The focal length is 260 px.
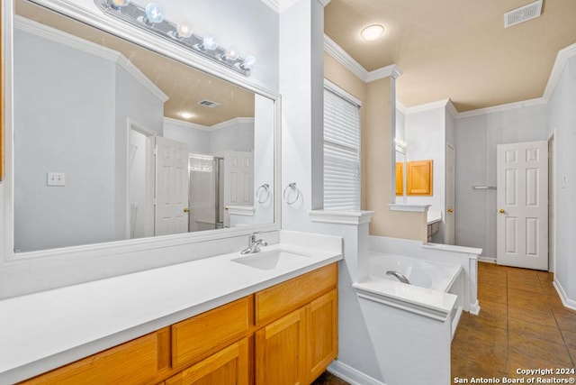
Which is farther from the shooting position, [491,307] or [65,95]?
[491,307]

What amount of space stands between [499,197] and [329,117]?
3542 mm

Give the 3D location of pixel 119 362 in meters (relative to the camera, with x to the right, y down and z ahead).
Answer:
(-0.49, 0.49, 0.75)

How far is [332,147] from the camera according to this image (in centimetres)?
287

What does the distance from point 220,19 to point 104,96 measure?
922 mm

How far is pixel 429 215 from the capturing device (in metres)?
4.11

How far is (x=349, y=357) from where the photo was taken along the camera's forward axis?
167cm

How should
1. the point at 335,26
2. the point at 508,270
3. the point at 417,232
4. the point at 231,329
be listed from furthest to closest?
the point at 508,270, the point at 417,232, the point at 335,26, the point at 231,329

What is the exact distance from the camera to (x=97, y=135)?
115 cm

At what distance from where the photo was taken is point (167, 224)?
4.69 ft

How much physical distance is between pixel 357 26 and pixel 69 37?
222 cm

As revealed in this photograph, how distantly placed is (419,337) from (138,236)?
154cm

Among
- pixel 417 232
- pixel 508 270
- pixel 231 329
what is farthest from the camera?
pixel 508 270

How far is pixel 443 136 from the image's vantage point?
4.24 metres

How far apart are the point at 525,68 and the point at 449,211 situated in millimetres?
2257

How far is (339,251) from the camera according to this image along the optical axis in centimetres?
170

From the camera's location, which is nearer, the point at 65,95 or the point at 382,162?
the point at 65,95

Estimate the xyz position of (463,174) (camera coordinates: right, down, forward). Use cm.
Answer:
(331, -34, 490)

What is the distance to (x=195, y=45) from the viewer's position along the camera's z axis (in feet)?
4.93

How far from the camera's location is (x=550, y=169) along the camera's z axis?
391 cm

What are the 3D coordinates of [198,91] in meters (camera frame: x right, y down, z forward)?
(-0.55, -0.62, 1.59)

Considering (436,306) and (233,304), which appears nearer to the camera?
(233,304)

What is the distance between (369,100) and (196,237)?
2874mm
